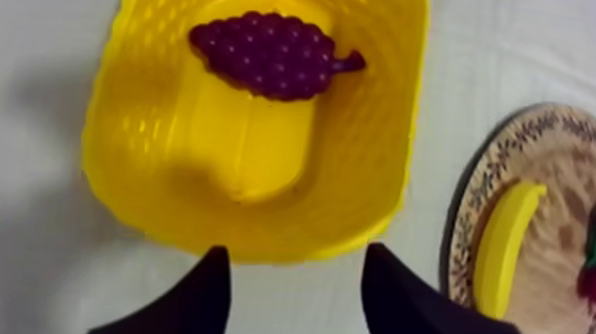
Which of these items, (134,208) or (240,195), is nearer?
(134,208)

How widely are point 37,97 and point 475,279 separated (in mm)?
453

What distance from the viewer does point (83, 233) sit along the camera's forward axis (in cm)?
30.6

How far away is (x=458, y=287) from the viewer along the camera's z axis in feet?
1.10

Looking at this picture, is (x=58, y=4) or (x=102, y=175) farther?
(x=58, y=4)

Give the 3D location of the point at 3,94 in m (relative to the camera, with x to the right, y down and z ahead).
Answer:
(-0.293, -0.073, 0.298)

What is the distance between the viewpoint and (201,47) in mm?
295

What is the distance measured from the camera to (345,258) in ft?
1.10

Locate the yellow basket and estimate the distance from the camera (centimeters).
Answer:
(113, 128), 22.7 centimeters

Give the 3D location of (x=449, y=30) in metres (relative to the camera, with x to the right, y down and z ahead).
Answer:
(0.155, -0.139, 0.356)

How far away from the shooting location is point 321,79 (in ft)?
0.95

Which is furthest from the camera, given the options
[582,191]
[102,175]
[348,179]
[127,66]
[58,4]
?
[582,191]

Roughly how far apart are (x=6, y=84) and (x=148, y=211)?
0.784 feet

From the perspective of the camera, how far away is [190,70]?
1.039ft

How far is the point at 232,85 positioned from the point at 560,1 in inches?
16.74

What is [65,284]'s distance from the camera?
0.30m

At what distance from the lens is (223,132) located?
0.32m

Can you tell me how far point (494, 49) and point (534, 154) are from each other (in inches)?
4.71
